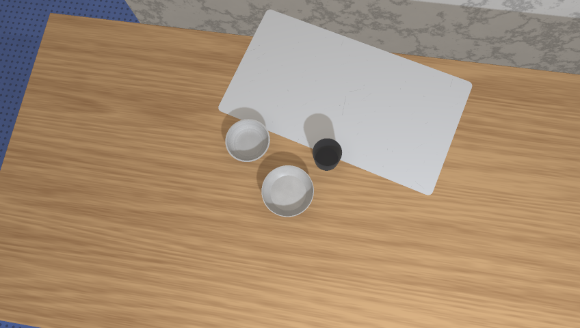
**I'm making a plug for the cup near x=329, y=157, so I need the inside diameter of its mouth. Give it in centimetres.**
5.6 cm.

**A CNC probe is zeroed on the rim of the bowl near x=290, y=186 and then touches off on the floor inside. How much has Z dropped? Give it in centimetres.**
2.2 cm.

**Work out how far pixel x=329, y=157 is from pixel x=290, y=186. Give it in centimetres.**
10.3 cm.

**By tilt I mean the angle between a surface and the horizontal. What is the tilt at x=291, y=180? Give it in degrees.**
1 degree.

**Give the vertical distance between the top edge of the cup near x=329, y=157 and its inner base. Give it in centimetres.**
5.0 cm.

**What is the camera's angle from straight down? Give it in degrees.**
15 degrees.

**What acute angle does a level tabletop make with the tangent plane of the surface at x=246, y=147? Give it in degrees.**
0 degrees.

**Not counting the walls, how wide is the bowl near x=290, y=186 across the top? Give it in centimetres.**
10.2 cm.

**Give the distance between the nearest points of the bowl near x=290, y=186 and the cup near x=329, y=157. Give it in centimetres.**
2.7 cm.

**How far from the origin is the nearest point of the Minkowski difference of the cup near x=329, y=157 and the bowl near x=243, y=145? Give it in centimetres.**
9.3 cm.

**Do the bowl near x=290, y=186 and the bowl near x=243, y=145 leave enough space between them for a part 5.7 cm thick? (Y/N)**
N.

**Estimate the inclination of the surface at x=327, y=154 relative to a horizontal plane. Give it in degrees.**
0 degrees.

